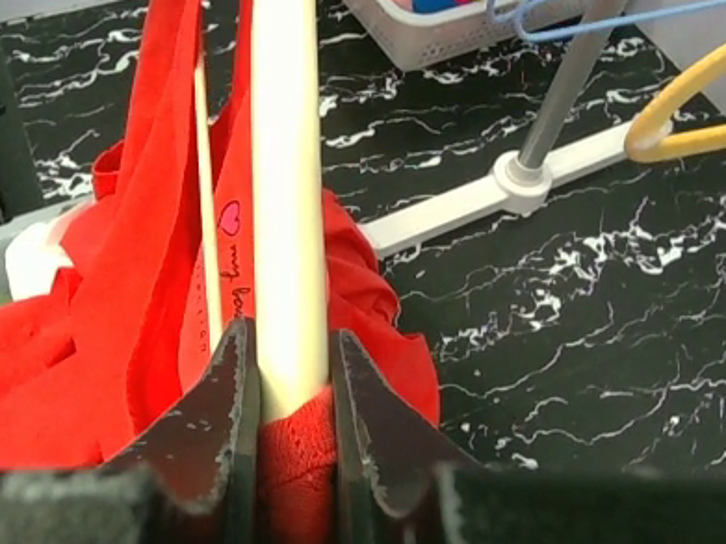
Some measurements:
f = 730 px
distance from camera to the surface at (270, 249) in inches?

4.6

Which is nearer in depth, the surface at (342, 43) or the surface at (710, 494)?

surface at (710, 494)

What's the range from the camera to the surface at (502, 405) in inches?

23.5

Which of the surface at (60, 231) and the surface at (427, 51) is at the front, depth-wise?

surface at (60, 231)

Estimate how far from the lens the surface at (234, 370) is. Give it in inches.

4.4

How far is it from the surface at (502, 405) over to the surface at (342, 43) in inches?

17.3

